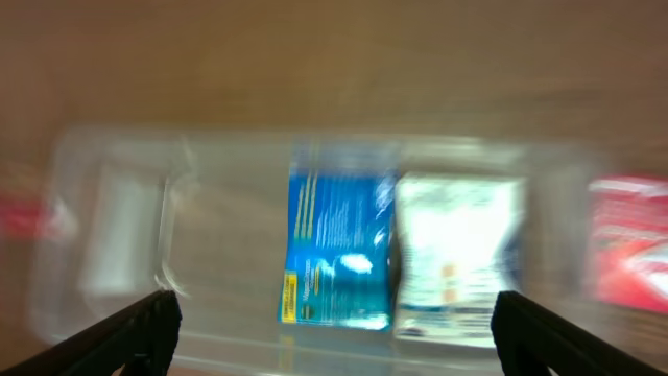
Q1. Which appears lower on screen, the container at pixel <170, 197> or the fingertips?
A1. The fingertips are lower in the shot.

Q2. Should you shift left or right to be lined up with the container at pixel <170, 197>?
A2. My answer: left.

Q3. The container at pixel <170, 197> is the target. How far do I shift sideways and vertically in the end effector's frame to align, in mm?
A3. It's 141 millimetres to the left and 60 millimetres down in the gripper's frame.

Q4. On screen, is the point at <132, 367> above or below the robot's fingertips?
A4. In the photo, the point at <132, 367> is below the robot's fingertips.

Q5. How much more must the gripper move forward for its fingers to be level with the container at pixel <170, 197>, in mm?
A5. That'd be 191 millimetres.

